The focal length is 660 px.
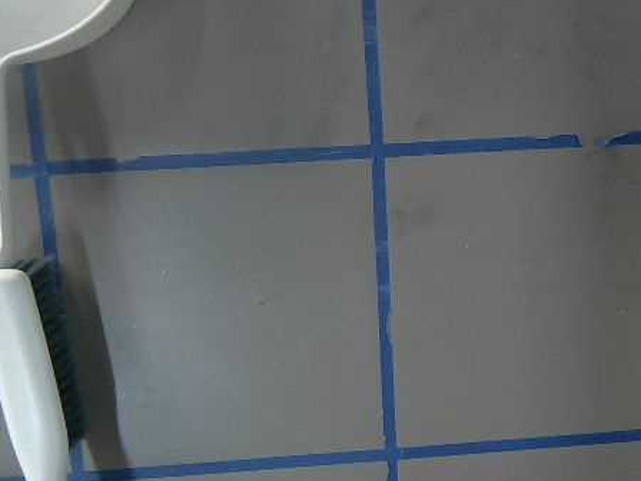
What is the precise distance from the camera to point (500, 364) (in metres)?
0.504

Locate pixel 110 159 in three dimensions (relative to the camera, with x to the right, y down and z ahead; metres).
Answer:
(-0.150, -0.058, 0.492)

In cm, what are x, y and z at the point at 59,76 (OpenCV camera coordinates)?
(-18.3, -11.5, 48.7)

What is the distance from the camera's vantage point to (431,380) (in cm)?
50.7

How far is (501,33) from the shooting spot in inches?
18.73

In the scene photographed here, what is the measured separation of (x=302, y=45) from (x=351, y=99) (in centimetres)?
5.1

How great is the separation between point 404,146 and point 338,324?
0.142m

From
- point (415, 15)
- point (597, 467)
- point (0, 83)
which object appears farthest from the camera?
point (597, 467)

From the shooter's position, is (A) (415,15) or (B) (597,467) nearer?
(A) (415,15)

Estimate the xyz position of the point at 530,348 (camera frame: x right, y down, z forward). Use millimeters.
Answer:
(163, 84, 503)

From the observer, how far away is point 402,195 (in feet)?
1.610

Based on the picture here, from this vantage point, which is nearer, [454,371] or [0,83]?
[0,83]

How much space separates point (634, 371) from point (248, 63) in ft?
1.240

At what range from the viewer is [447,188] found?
1.606 ft

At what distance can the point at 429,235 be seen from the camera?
494 mm

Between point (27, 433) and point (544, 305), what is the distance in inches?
14.98

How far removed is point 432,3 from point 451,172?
12.1 centimetres

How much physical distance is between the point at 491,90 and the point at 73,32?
0.294m

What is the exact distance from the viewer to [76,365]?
1.673ft

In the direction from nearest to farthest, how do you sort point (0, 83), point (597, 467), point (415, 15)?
point (0, 83), point (415, 15), point (597, 467)

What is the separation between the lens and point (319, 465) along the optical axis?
517mm

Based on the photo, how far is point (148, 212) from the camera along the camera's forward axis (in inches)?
19.51
